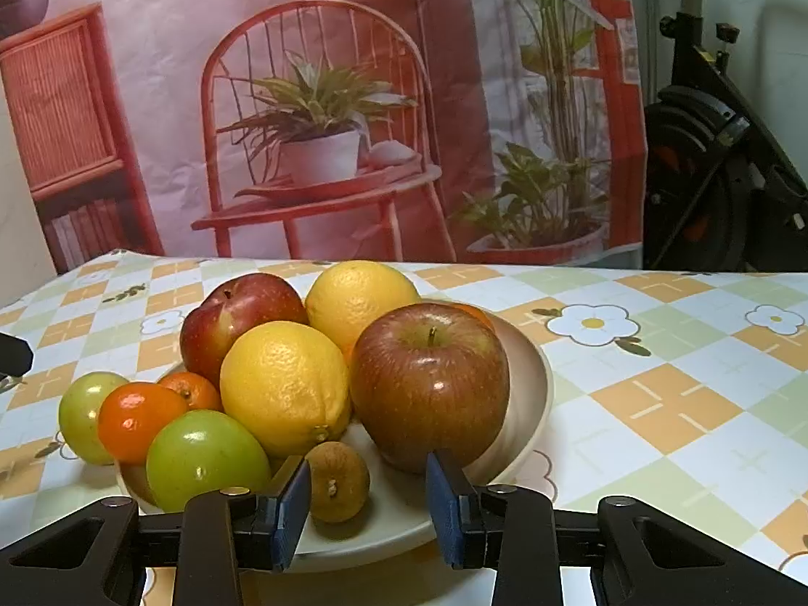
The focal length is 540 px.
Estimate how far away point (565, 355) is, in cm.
27.7
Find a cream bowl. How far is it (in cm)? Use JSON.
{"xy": [528, 374], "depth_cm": 23.0}
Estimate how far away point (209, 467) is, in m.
0.177
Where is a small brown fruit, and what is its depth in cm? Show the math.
Location: (337, 480)
Edges: (335, 441), (343, 523)
Size in pixels = √((343 - 335)² + (523 - 441)²) = 82 px
Actual size ≈ 3.0 cm
Distance from the camera = focal length × actual size / size in pixels = 540 × 3.0 / 82 = 19.8 cm
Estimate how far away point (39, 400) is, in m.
0.333
